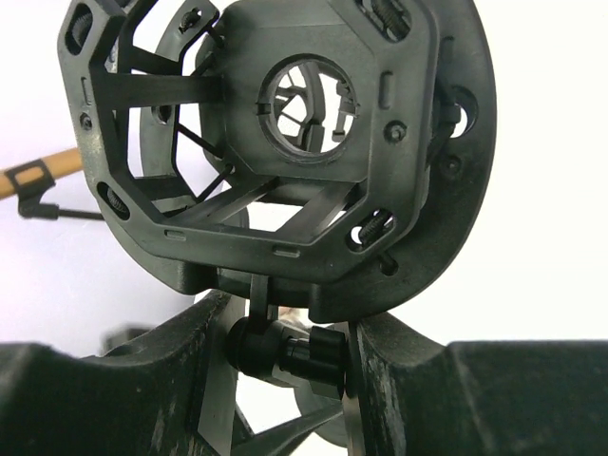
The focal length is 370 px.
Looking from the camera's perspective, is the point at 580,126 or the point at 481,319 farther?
the point at 481,319

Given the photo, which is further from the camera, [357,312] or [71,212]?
[71,212]

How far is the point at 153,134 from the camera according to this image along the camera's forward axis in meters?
0.112

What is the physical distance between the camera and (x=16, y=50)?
1.718ft

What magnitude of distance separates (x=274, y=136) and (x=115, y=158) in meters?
0.050

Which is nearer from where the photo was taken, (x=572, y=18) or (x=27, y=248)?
(x=572, y=18)

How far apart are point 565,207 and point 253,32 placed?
0.247m

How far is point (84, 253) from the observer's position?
0.668 metres

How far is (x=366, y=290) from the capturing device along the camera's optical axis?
0.087 m

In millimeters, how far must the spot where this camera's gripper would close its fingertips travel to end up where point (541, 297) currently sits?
209

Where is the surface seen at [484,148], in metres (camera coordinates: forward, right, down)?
(0.075, 0.036, -0.016)

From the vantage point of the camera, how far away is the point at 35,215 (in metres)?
0.603

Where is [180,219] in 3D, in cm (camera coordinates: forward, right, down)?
(9.6, -3.2, -0.3)

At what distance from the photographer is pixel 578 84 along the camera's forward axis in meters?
0.256

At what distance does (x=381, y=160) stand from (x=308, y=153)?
5.6cm

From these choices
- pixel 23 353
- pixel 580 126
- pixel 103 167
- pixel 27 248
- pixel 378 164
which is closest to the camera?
pixel 23 353

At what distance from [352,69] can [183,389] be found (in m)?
0.090

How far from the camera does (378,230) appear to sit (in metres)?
0.078

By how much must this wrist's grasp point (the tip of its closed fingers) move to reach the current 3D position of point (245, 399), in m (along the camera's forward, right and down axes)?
(0.426, -0.089, 0.243)

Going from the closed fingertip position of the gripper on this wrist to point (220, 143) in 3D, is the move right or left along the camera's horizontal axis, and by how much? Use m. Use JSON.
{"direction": "left", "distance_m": 0.023}

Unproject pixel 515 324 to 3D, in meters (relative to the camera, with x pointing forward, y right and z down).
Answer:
(0.275, 0.155, 0.070)

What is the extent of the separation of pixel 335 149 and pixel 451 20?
51 mm

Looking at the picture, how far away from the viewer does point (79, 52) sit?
3.48 inches

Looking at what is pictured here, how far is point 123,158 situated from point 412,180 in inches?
2.86

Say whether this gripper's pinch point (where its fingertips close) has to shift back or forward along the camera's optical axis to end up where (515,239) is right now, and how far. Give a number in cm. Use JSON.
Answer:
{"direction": "forward", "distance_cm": 13.1}

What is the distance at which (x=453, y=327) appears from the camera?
0.313 metres

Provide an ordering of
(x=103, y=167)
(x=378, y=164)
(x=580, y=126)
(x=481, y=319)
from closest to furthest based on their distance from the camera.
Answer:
(x=378, y=164), (x=103, y=167), (x=580, y=126), (x=481, y=319)
